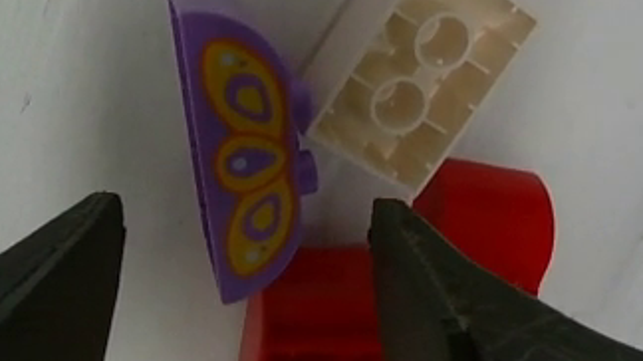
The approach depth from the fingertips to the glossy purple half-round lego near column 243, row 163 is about 0.3 in.
